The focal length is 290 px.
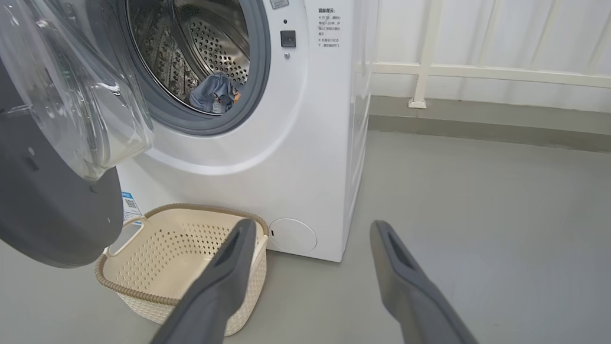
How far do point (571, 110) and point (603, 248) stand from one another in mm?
799

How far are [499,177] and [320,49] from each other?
0.79 metres

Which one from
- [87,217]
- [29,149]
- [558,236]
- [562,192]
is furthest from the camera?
[562,192]

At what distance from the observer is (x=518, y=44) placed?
1.07m

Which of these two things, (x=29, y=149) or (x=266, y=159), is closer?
(x=29, y=149)

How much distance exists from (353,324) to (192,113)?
19.52 inches

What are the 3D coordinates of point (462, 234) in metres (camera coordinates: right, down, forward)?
(0.375, 0.150, 0.693)

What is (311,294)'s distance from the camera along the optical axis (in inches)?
22.33

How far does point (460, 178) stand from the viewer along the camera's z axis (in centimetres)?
89.9

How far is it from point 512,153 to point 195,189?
1.06m

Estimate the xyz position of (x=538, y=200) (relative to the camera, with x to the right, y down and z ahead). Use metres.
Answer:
(0.644, 0.077, 0.798)

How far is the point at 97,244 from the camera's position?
26.8 centimetres

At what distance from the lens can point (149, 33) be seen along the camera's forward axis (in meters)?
0.60

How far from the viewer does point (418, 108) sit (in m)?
1.21

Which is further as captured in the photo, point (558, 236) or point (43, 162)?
point (558, 236)

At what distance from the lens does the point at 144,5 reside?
0.57 meters

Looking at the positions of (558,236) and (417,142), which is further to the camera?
(417,142)

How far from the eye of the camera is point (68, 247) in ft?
0.80

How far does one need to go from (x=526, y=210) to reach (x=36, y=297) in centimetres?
116.7

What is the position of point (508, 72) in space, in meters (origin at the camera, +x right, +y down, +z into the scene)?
(0.771, -0.378, 1.109)

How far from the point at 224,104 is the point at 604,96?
4.739 ft

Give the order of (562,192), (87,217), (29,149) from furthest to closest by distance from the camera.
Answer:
1. (562,192)
2. (87,217)
3. (29,149)

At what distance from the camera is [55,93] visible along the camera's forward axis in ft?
0.78
